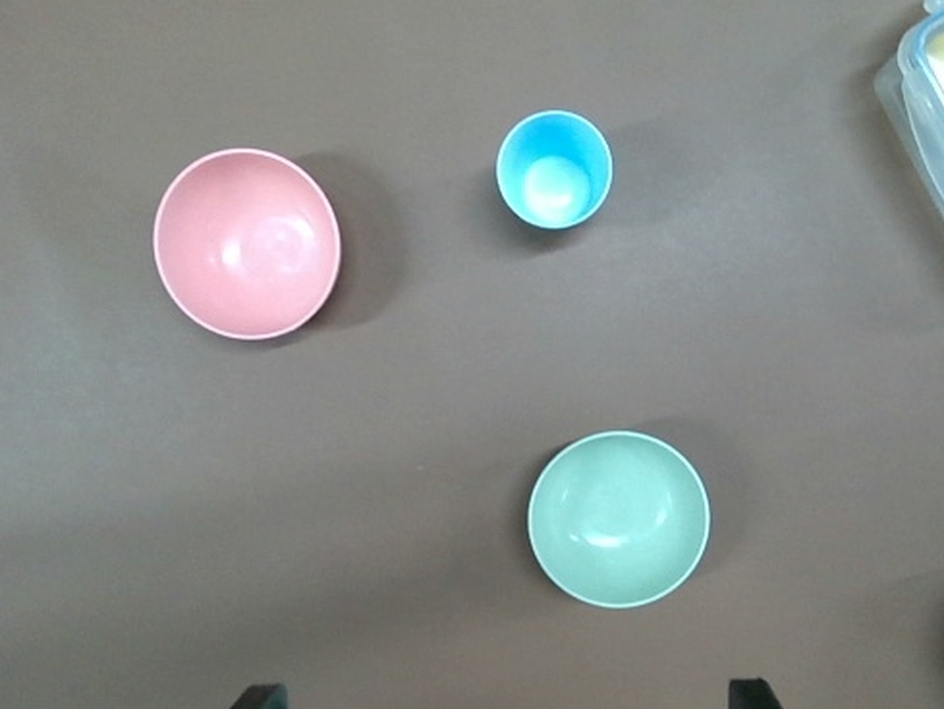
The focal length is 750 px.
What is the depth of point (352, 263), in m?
0.58
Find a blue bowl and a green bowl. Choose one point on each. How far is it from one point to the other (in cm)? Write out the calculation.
Blue bowl: pixel (553, 163), depth ~ 56.1 cm
Green bowl: pixel (618, 520), depth ~ 60.1 cm
Difference across the image ~ 27.9 cm
Depth difference = 60.1 - 56.1 = 4.0 cm
Distance = sqrt(difference across the image**2 + depth difference**2) = sqrt(27.9**2 + 4.0**2) = 28.2 cm
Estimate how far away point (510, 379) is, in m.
0.60
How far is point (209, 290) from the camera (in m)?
0.57
